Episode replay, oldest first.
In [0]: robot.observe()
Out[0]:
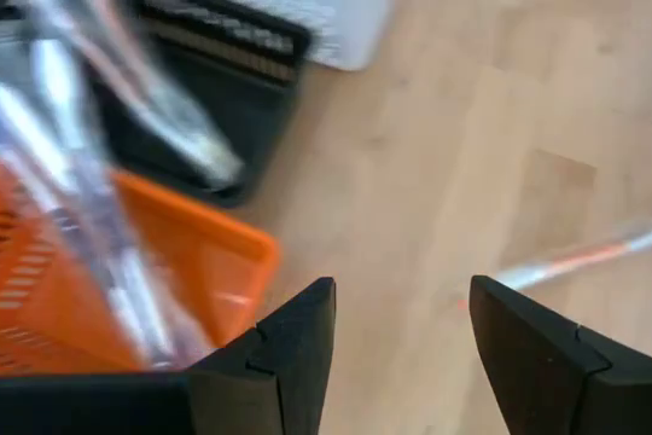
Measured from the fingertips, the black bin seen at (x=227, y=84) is 22 centimeters away.
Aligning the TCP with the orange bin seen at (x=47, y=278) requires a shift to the left.
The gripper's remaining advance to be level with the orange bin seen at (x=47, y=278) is 11 centimeters.
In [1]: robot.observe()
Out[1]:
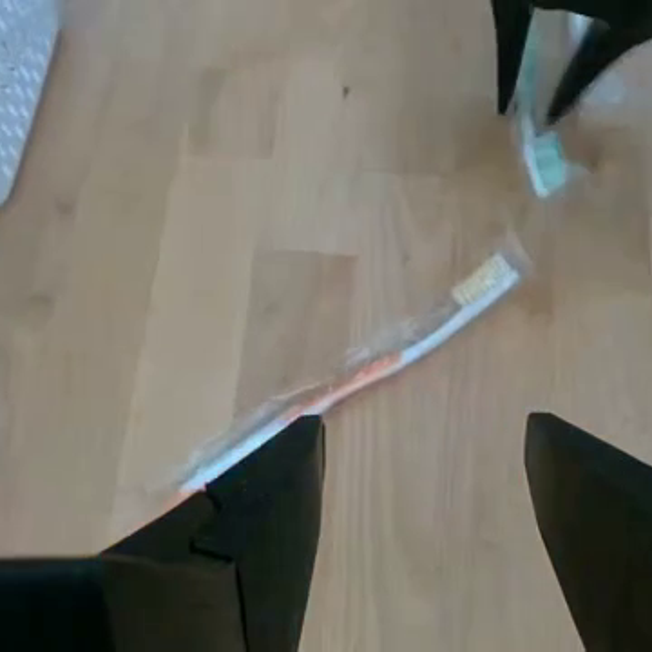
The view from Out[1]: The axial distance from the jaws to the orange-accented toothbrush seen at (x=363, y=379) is 14 centimeters.
